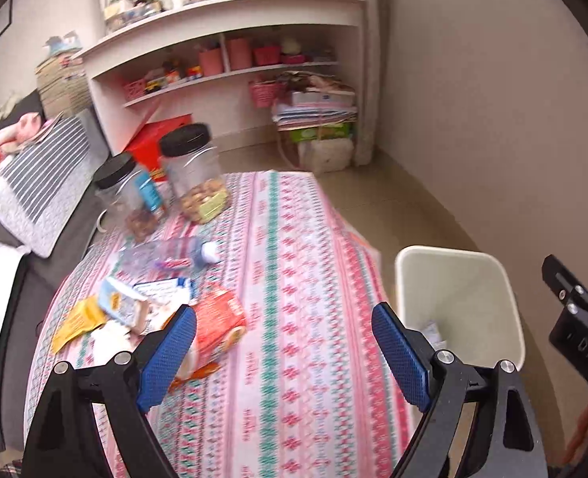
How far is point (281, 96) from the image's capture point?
34.07 inches

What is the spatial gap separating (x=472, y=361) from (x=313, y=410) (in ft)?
1.11

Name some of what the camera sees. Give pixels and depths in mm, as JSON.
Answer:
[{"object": "patterned tablecloth", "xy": [297, 265], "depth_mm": 356}]

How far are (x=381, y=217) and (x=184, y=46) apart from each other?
3.620 feet

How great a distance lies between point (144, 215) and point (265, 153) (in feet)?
2.82

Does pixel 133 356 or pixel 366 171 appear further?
pixel 366 171

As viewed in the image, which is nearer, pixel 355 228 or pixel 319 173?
pixel 355 228

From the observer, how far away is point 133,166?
0.35 metres

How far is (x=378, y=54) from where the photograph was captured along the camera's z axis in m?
0.66

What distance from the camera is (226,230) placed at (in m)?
0.42

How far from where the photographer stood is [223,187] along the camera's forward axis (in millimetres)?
439

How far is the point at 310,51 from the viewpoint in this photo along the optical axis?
2.731 ft

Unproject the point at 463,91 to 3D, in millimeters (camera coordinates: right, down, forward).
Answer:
(474, -408, 467)

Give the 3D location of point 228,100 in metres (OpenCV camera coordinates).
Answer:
(-0.319, -0.692, 1.058)

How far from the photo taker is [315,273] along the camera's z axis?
0.35 meters

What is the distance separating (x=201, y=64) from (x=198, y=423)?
1157 millimetres

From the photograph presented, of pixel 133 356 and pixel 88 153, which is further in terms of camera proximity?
pixel 88 153

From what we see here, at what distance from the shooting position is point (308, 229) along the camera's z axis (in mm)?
399
